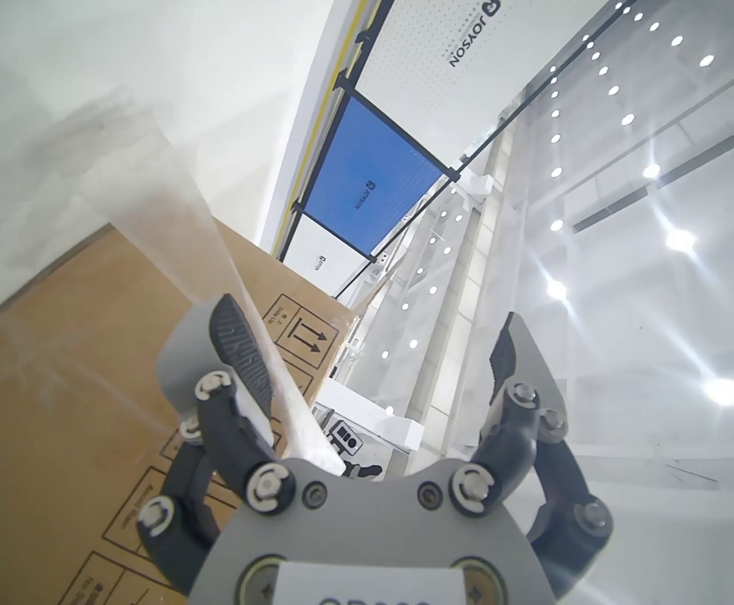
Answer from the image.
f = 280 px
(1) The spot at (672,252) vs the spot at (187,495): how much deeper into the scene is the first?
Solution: Roughly 380.4 cm
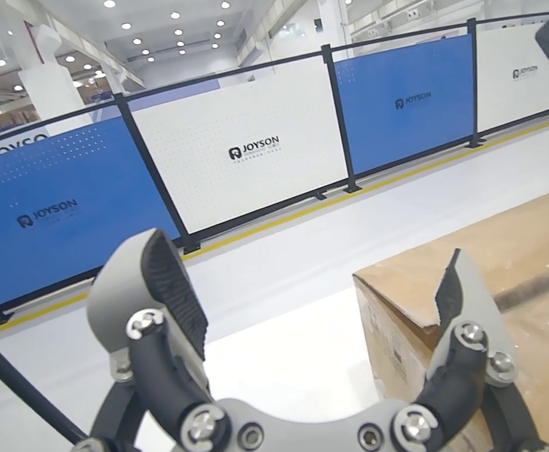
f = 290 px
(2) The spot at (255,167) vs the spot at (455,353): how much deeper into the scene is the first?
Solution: Roughly 228.2 cm
